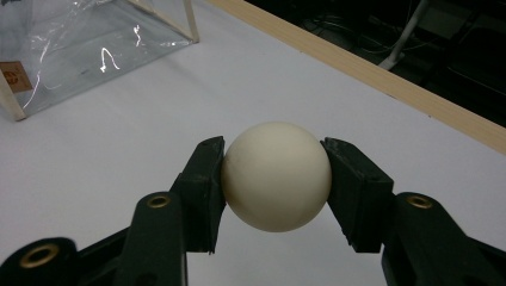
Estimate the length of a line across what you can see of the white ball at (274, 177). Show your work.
True span ≈ 3.6 cm
Edge pixels: (224, 194), (327, 160)
Apparent span = √((327 - 224)² + (194 - 160)²) = 108 px
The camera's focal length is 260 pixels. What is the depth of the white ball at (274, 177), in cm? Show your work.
Depth = focal length × true span / apparent span = 260 × 3.6 / 108 = 8.7 cm
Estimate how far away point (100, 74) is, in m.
0.332
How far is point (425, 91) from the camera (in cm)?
40.0
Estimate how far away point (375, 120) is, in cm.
31.5
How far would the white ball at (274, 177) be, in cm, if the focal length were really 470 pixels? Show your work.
Depth = focal length × true span / apparent span = 470 × 3.6 / 108 = 15.7 cm
